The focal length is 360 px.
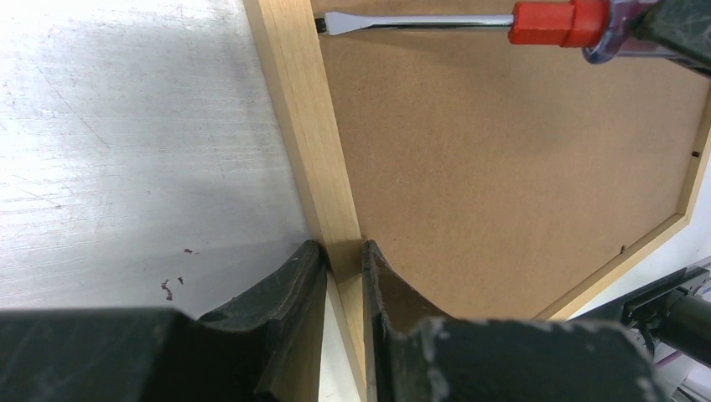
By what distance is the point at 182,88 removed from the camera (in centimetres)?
10.9

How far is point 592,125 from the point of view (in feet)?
0.73

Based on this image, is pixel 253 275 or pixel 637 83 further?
pixel 637 83

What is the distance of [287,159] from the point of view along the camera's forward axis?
0.13m

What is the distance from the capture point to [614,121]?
0.773 ft

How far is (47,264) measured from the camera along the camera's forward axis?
10.6 centimetres

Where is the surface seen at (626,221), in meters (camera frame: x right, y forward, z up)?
(0.233, 0.305, -0.014)

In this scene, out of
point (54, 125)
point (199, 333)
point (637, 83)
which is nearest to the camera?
point (199, 333)

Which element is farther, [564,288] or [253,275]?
[564,288]

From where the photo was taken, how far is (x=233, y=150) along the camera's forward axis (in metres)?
0.12

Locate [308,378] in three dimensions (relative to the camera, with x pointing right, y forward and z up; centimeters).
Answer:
(-1.1, 9.3, -4.5)

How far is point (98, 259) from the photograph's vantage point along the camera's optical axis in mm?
113

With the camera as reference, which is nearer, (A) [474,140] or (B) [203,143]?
(B) [203,143]

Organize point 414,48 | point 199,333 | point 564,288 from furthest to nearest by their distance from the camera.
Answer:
point 564,288
point 414,48
point 199,333

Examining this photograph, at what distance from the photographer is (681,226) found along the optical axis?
0.35m

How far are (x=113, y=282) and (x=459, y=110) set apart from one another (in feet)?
0.49

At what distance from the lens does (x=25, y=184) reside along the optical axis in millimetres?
98

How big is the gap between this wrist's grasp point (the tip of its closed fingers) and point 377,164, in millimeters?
37

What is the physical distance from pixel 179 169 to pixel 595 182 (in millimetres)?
265

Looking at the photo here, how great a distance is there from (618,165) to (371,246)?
23.2 centimetres

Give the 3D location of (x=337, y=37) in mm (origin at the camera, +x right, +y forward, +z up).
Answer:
(-6, 125, 58)

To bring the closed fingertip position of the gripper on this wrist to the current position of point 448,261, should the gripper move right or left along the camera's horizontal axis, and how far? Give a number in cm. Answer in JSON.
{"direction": "right", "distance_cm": 5.7}

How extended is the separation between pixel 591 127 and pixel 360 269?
178mm

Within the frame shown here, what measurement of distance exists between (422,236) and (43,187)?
0.15 meters

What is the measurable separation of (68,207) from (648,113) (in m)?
0.34

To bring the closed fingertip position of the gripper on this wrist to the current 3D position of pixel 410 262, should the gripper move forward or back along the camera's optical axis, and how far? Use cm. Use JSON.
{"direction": "forward", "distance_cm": 3.4}

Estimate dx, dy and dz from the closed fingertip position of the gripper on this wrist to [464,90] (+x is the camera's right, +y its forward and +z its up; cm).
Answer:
(5.4, 1.1, 6.8)
